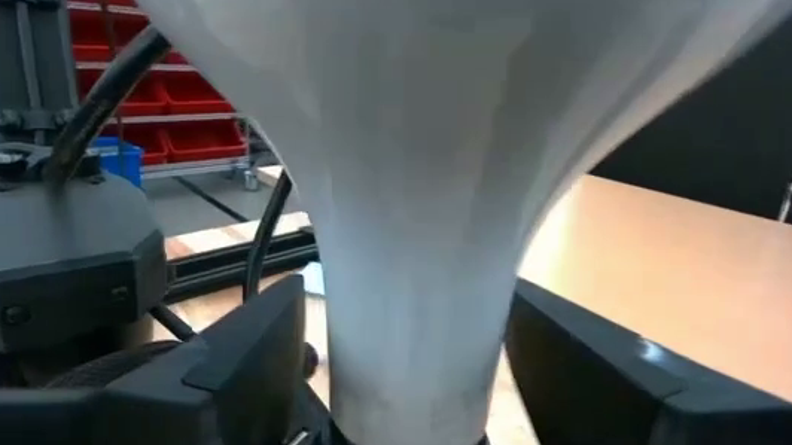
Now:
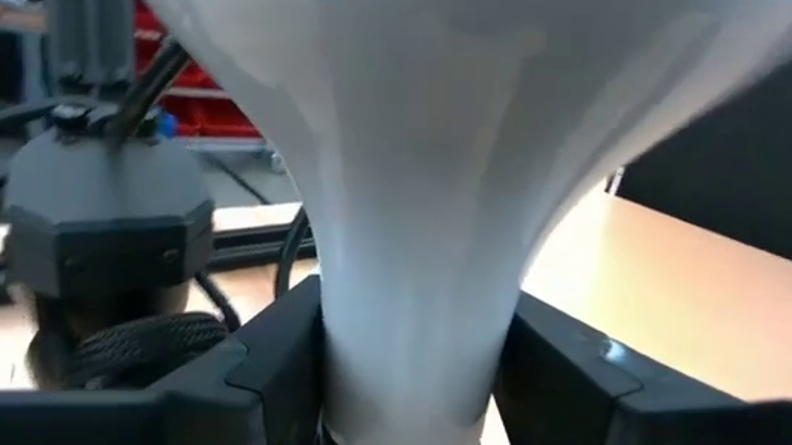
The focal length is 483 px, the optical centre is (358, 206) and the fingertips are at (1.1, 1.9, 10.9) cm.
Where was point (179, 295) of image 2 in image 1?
[143, 330]
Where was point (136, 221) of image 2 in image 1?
[81, 261]
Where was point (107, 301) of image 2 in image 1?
[64, 346]
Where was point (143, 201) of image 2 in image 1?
[88, 240]
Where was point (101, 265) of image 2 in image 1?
[48, 311]
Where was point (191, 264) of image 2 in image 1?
[144, 298]
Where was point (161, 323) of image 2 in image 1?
[121, 359]
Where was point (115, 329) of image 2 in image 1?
[73, 372]
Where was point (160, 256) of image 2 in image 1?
[109, 294]
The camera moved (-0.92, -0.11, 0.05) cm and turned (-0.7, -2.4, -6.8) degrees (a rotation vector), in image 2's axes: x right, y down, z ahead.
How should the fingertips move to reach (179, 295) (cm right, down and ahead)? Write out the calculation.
Match in image 1: (143, 330)
Lens distortion: small
With the camera's turn undone = (143, 330) rotated by (0.7, 2.4, 6.8) degrees = (155, 297)
Shift in x = 155 - 179 = -24 px
Pixels from centre = 155 - 358 = -203 px
Depth = (focal length × move right - pixels from centre × move ahead) / shift = (483 × (-0.92) - (-203) × 0.05) / (-24) = (-444.36 - (-10.15)) / (-24) = -434.21 / (-24) = 18.1 cm
Right of the camera = (x - centre x) × depth / focal length = (179 - 358) × 18.1 / 483 = -6.7 cm
Down from the camera = (y - centre y) × depth / focal length = (295 - 206) × 18.1 / 483 = 3.3 cm
Offset = (right, down, depth) - fingertips = (-6.7, 3.3, 18.1) - (1.1, 1.9, 10.9) = (-7.8, 1.4, 7.2) cm
Between the fingers? no
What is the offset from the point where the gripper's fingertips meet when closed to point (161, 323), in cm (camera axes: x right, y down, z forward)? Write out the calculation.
Match in image 1: (121, 359)
Lens distortion: small
With the camera's turn undone = (121, 359) rotated by (0.7, 2.4, 6.8) degrees = (131, 322)
Shift in x = 131 - 161 = -30 px
Pixels from centre = 131 - 358 = -227 px
Depth = (focal length × move right - pixels from centre × move ahead) / shift = (483 × (-0.92) - (-227) × 0.05) / (-30) = (-444.36 - (-11.35)) / (-30) = -433.01 / (-30) = 14.4 cm
Right of the camera = (x - centre x) × depth / focal length = (161 - 358) × 14.4 / 483 = -5.9 cm
Down from the camera = (y - centre y) × depth / focal length = (323 - 206) × 14.4 / 483 = 3.5 cm
Offset = (right, down, depth) - fingertips = (-5.9, 3.5, 14.4) - (1.1, 1.9, 10.9) = (-7.0, 1.6, 3.5) cm
Between the fingers? no
